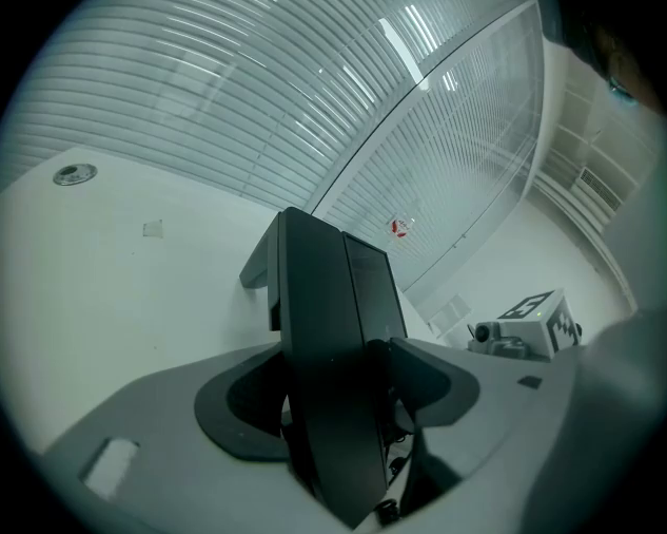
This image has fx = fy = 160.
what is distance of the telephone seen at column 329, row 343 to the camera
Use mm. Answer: 94 mm
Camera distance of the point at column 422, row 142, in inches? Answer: 14.1 in
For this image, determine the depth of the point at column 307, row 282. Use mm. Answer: 97 mm
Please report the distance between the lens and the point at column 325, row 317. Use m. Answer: 0.097 m
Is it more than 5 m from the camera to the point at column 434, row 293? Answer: no
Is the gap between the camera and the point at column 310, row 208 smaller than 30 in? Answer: yes
